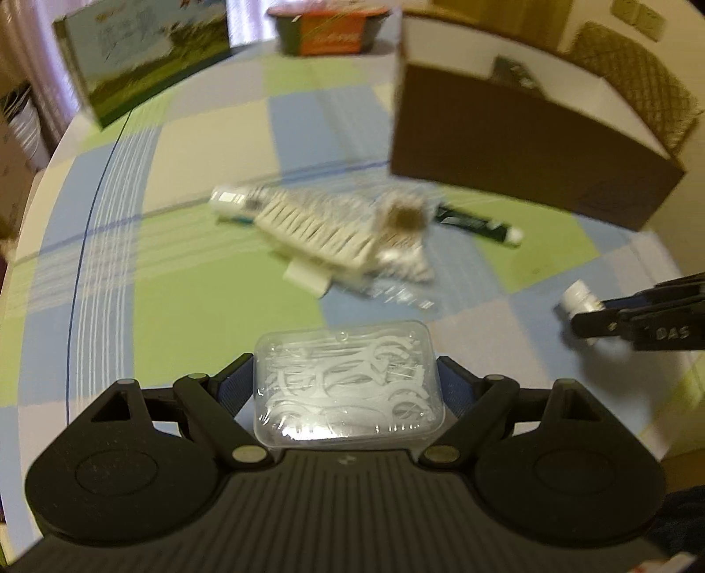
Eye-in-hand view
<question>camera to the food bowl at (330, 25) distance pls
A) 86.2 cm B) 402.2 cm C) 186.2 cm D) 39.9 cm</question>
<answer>D</answer>
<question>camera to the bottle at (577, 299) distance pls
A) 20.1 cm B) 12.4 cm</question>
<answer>A</answer>
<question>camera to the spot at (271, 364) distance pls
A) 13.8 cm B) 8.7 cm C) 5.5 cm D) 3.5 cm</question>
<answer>A</answer>
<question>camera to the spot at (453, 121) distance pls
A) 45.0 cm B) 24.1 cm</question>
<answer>B</answer>
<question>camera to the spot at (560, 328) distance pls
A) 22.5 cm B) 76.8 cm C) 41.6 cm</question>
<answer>A</answer>
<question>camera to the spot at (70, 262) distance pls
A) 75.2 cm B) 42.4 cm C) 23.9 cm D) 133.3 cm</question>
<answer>C</answer>
